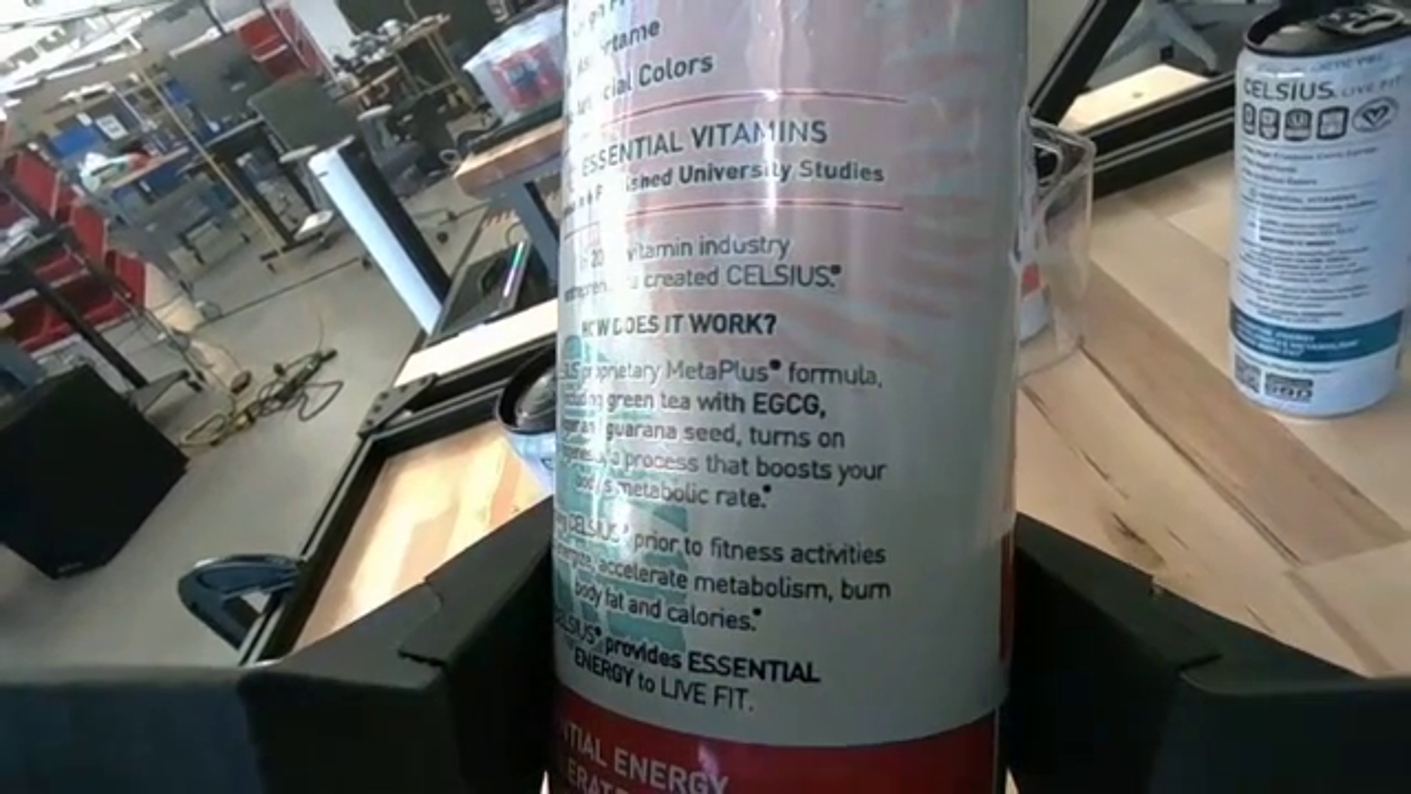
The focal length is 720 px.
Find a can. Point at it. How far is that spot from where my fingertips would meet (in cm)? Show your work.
Where the fingertips would meet: at (776, 527), depth ≈ 11.0 cm
Can: at (785, 508), depth ≈ 6.5 cm
Ahead = object depth − fingertip depth = 6.5 − 11.0 = -4.5 cm
Right of the fingertips ≈ -0.3 cm
Down from the fingertips ≈ -0.9 cm
Distance = √(ahead² + right² + down²) = √((-4.5)² + (-0.3)² + (-0.9)²) = 4.6 cm
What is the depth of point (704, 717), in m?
0.066
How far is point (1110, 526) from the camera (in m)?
0.298
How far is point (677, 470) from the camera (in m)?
0.068
